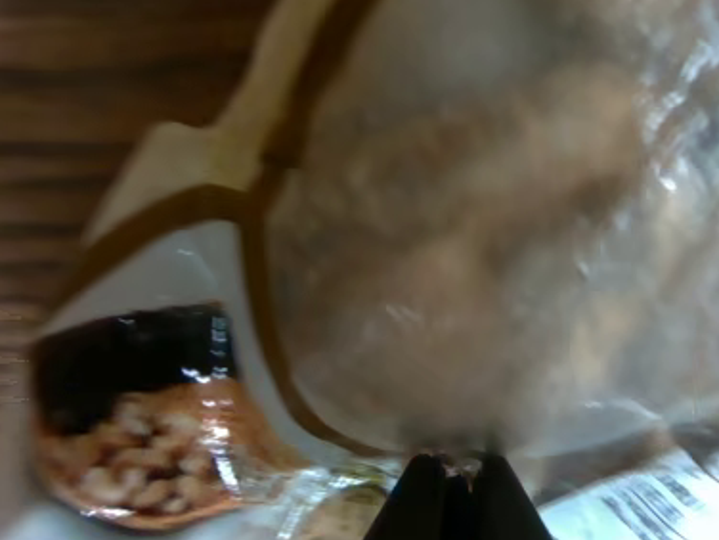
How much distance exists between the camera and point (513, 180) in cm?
9.2

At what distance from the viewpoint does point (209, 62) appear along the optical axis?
0.290 feet

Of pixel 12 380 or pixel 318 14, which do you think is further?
pixel 12 380

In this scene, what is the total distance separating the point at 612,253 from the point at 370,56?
49mm

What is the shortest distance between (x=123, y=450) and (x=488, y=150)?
0.071 m

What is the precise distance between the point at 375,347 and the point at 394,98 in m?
0.038

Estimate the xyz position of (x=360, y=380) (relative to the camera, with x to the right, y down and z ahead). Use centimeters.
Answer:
(0.0, 1.8, 10.0)

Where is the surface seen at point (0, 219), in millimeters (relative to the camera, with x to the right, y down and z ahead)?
(-51, -7, 98)

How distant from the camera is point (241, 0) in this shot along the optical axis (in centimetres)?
8.5

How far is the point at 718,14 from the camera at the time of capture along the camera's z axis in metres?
0.084

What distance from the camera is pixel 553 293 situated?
3.89 inches

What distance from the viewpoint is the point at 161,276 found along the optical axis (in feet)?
0.317

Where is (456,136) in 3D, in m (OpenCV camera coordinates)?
(0.014, -0.020, 0.091)

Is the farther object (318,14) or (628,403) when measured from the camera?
(628,403)

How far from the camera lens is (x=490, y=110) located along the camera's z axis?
89 mm

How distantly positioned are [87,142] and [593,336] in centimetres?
8.4

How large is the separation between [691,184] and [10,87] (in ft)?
0.331

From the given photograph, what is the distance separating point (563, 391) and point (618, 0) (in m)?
0.063

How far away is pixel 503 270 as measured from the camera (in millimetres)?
97

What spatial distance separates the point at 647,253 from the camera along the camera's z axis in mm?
99
